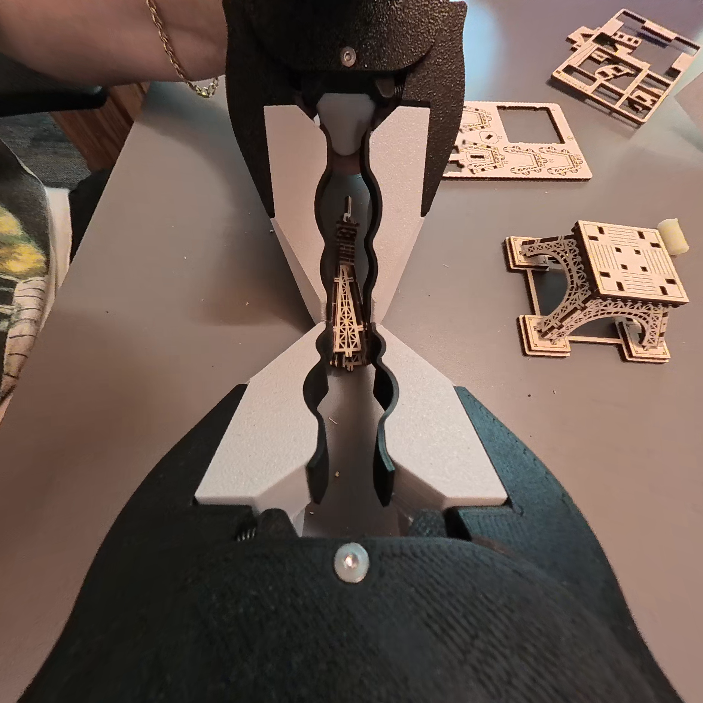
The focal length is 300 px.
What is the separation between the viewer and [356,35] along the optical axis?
4.37 inches

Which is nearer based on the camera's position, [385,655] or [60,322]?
[385,655]

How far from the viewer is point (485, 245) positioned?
8.04 inches

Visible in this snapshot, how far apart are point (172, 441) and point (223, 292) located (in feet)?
0.28

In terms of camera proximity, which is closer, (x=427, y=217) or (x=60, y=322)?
(x=60, y=322)

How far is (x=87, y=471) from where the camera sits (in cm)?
14.0

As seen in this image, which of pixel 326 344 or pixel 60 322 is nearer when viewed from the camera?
pixel 326 344

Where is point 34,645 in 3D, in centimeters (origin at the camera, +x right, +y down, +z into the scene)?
(-12.2, 11.4, 11.6)

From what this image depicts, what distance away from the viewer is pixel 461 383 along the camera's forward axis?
166mm

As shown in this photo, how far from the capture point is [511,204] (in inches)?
8.65

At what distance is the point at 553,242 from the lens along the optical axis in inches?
7.05

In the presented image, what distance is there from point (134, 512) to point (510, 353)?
0.592ft

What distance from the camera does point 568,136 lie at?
0.25 metres

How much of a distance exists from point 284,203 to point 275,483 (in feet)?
0.38

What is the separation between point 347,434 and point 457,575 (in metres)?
0.11

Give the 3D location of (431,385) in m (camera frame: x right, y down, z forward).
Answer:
(0.025, 0.011, 0.094)

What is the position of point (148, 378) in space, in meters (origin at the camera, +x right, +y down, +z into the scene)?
(-0.106, 0.014, 0.158)

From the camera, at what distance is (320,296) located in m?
0.15

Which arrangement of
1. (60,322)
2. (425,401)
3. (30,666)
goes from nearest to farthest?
(425,401), (30,666), (60,322)

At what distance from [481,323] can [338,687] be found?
0.17m

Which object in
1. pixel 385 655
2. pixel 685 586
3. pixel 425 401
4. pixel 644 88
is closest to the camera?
pixel 385 655

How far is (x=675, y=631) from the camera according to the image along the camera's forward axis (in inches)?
5.07

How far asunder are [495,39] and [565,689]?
45.8cm
